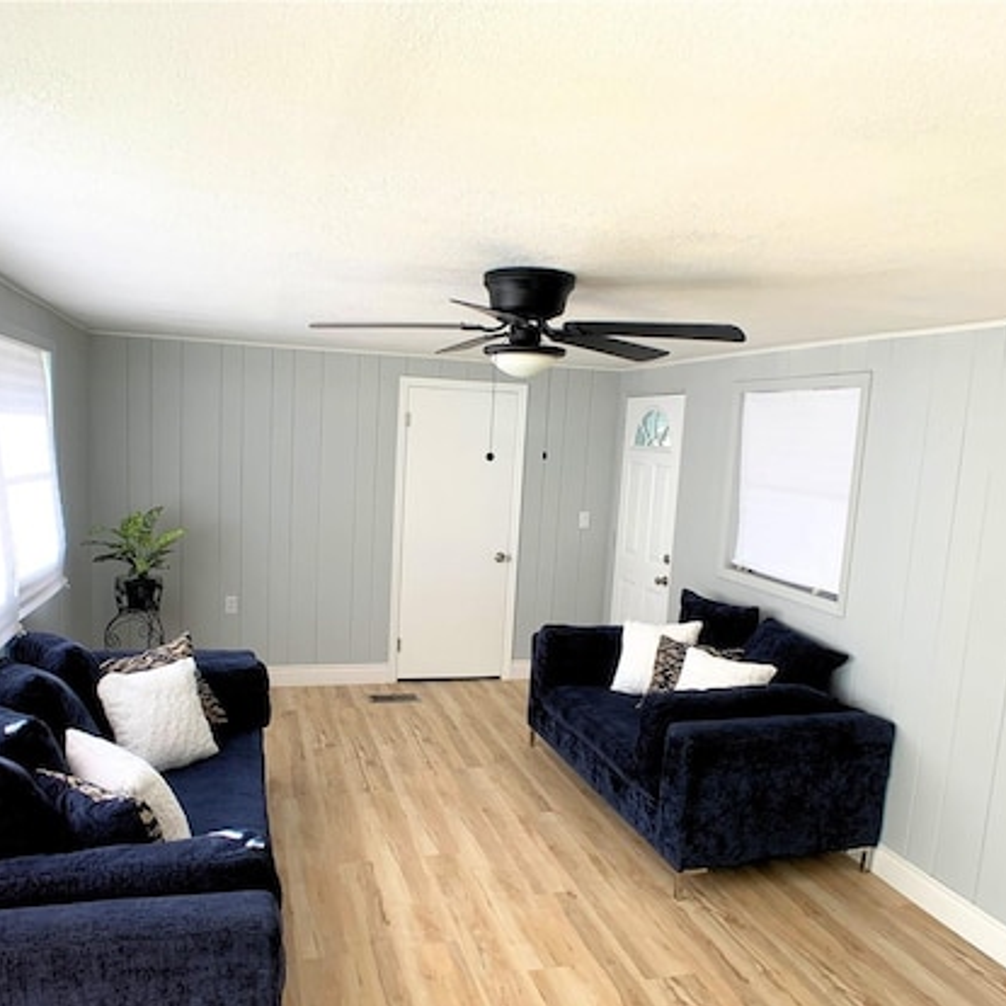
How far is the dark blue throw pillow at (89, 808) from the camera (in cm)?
225.6
